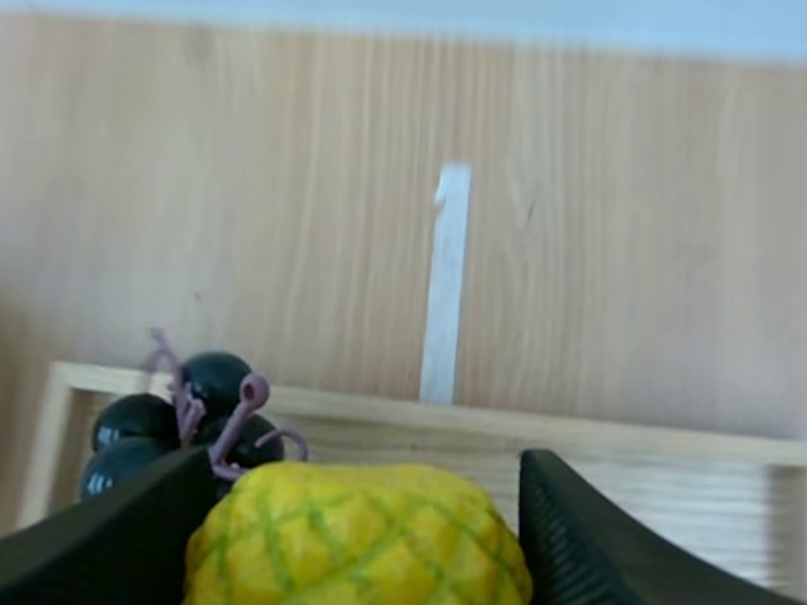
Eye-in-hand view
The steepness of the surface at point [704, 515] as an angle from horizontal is 0°.
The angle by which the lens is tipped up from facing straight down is 12°.
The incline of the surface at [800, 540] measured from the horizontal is 82°.
